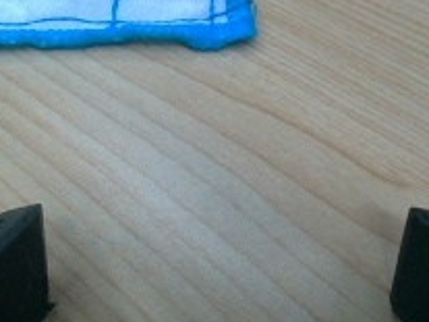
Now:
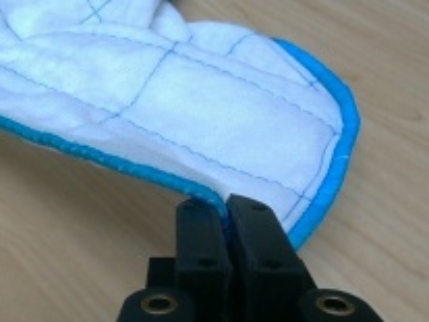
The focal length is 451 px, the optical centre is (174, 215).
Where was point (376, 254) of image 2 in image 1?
[325, 155]
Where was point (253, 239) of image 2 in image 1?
on the gripper
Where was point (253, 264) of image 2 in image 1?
on the gripper
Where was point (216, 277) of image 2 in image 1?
on the gripper
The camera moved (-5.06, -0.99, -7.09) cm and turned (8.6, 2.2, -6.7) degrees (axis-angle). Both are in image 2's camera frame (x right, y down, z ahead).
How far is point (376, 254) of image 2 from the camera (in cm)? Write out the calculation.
In image 1: (325, 155)
Lens distortion: small
Corrected for the turn = (325, 155) rotated by (-8.6, -2.2, 6.7) degrees = (307, 240)
Shift in x = 307 - 376 = -69 px
Pixels from centre = 307 - 174 = 133 px
Depth = (focal length · move right - pixels from centre · move ahead) / shift = (451 · (-5.06) - 133 · (-7.09)) / (-69) = (-2282.06 - (-942.97)) / (-69) = -1339.09 / (-69) = 19.4 cm
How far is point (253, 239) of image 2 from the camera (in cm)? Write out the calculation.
In image 1: it moves with the camera, so can't triangulate
Depth by eye ≈ 8.8 cm
